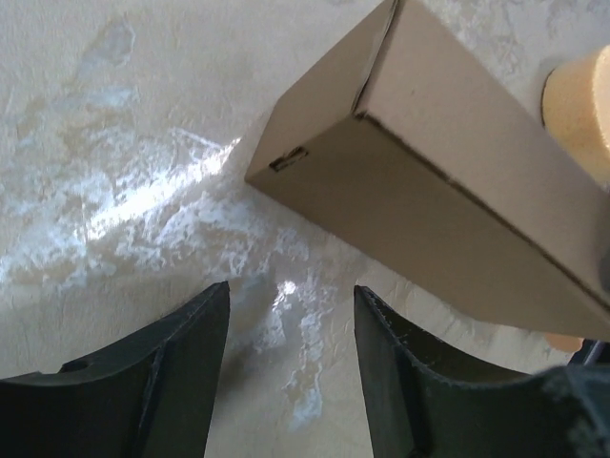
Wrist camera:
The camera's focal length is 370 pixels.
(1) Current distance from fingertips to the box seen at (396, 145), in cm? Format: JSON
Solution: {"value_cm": 7.3}
